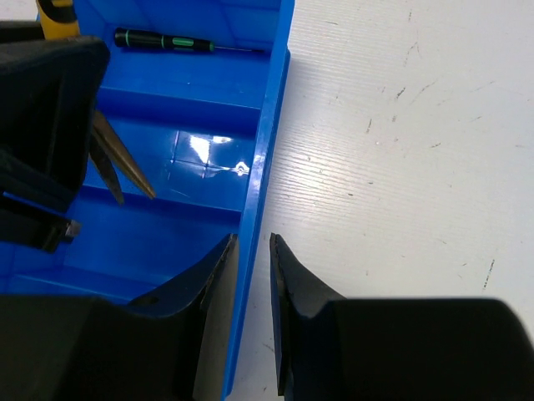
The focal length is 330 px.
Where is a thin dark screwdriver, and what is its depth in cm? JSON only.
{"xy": [127, 38], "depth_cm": 31.7}
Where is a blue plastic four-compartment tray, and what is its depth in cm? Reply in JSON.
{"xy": [195, 116], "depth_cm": 30.8}
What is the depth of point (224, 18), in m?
0.290
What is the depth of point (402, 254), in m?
0.301
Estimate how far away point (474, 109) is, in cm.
30.8
